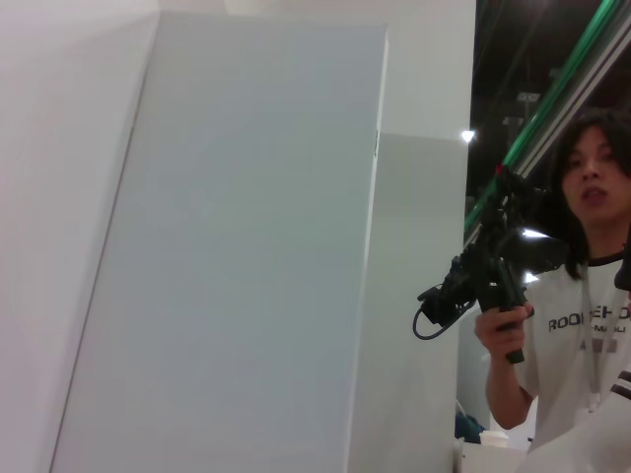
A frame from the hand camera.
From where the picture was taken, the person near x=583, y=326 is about 1.056 metres away.
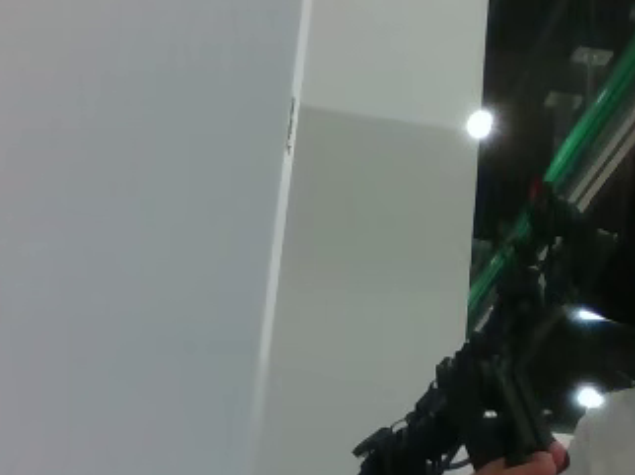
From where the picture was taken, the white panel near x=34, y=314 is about 0.841 metres away.
